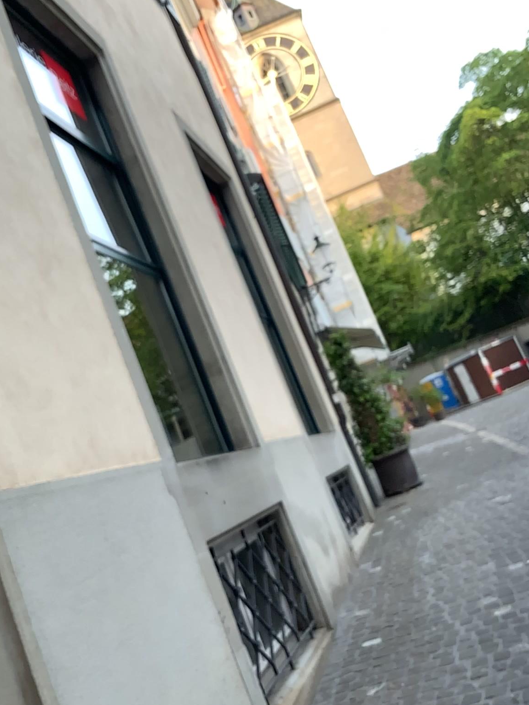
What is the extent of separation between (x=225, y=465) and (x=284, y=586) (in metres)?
0.82

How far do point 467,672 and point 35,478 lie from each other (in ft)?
7.17

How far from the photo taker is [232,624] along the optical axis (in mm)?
3370

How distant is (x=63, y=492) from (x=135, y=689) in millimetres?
668

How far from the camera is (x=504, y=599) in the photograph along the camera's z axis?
13.3ft

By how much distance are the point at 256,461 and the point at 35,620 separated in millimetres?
2654

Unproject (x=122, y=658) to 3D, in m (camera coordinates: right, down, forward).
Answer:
(-0.45, 0.98, 2.38)

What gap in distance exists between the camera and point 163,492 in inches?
125

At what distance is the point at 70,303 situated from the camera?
10.3 feet

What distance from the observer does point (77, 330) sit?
310cm

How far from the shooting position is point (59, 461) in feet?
8.30

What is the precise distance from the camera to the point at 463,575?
472cm

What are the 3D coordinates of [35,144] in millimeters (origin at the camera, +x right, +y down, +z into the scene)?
(-1058, -961, 3450)

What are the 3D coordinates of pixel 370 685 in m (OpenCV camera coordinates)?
(0.52, 1.63, 3.64)

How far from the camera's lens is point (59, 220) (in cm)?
338

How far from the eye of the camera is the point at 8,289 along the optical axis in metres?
2.69
